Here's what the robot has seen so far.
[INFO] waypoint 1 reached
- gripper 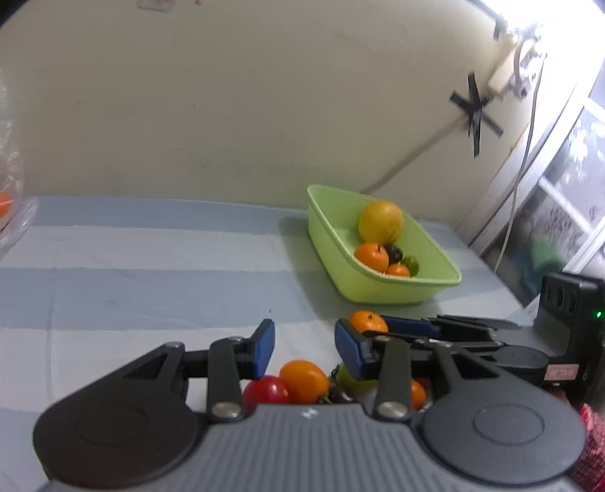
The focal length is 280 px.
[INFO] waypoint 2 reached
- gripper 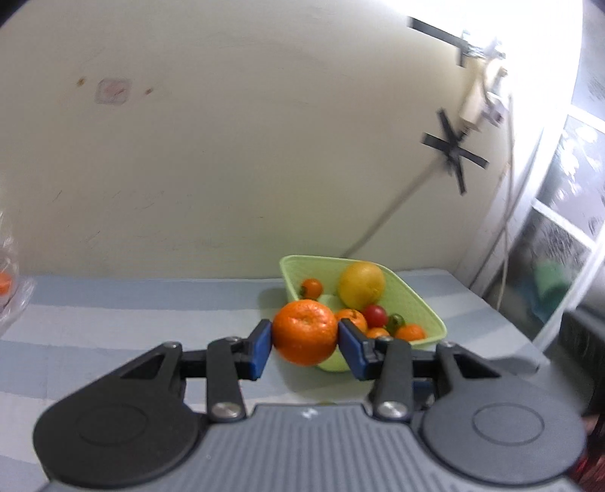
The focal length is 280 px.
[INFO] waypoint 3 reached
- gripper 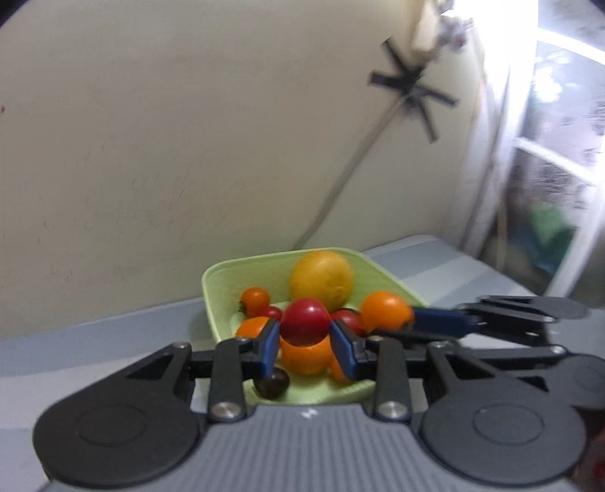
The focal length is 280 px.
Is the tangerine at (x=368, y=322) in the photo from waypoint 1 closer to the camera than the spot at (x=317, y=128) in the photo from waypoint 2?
yes
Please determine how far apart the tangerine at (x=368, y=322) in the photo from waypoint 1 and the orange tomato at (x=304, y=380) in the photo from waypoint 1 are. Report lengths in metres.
~0.077 m
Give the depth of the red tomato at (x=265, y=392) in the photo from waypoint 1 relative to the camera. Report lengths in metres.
~0.142 m
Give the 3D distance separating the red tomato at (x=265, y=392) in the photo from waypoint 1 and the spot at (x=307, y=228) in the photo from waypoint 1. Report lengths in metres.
~0.235 m
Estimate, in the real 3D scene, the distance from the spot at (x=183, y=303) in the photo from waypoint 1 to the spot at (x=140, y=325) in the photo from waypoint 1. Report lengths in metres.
~0.039 m
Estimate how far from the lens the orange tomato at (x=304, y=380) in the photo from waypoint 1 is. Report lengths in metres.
~0.156 m
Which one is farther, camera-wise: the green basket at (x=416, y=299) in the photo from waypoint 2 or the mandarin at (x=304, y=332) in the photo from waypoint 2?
the green basket
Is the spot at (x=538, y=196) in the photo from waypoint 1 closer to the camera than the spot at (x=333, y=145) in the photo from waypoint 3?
no
